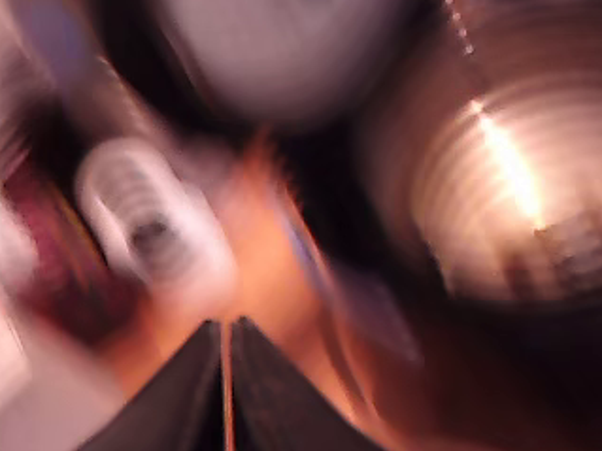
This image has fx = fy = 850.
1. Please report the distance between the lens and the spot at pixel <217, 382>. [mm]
115 millimeters.
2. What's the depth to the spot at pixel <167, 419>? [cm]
The camera is 9.9 centimeters from the spot at pixel <167, 419>.
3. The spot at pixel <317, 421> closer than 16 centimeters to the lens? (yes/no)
Yes.
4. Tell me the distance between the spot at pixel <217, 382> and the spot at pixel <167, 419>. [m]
Straight line: 0.017 meters.
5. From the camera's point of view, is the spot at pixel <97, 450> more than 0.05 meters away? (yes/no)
Yes.
